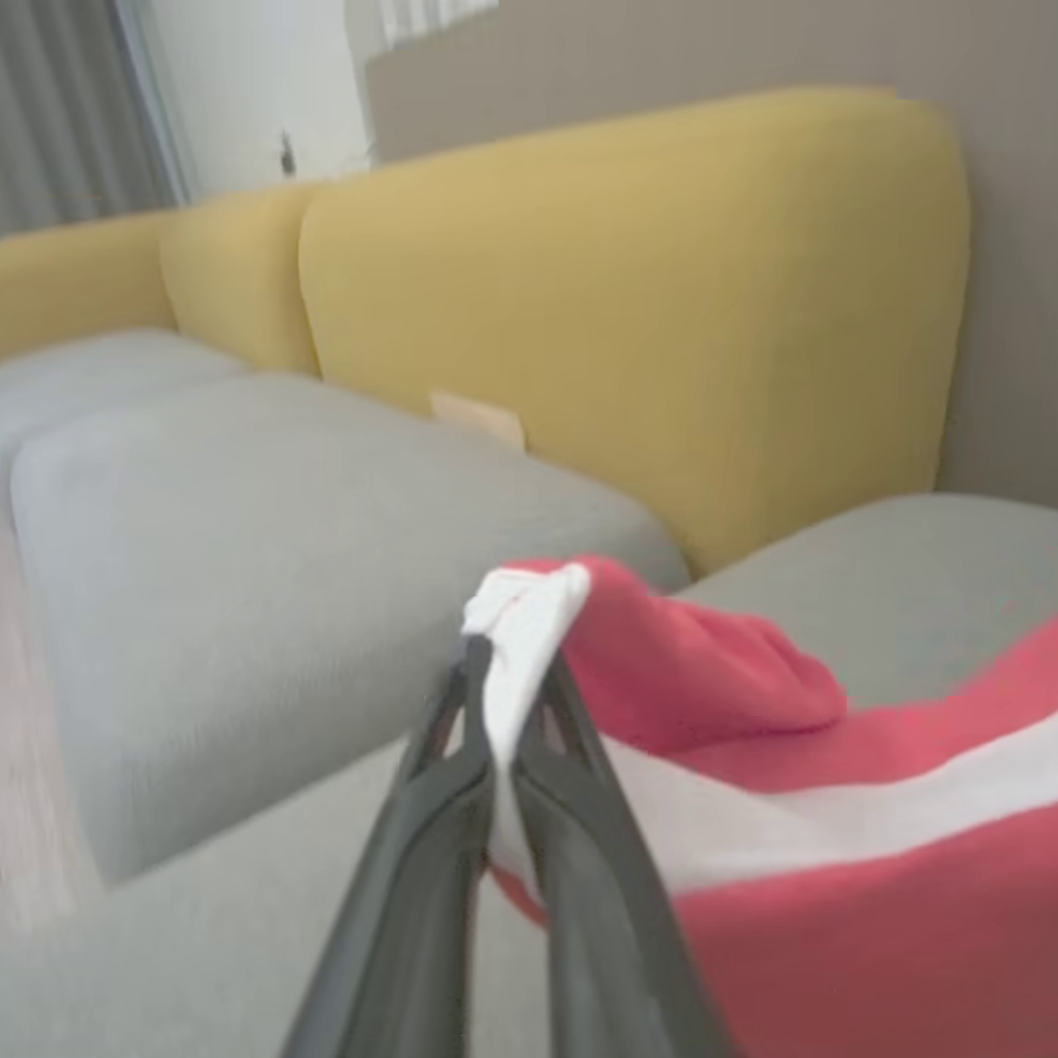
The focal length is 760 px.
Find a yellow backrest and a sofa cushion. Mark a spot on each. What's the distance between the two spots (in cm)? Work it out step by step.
Yellow backrest: pixel (667, 277), depth ≈ 69.7 cm
Sofa cushion: pixel (267, 525), depth ≈ 75.1 cm
Difference in the image plane ≈ 44.5 cm
Depth difference = 75.1 − 69.7 = 5.4 cm
Total distance = √(difference in the image plane² + depth difference²) = √(44.5² + 5.4²) = 44.8 cm
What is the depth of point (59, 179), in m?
2.971
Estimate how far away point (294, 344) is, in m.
1.588
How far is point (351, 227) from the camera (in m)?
1.227
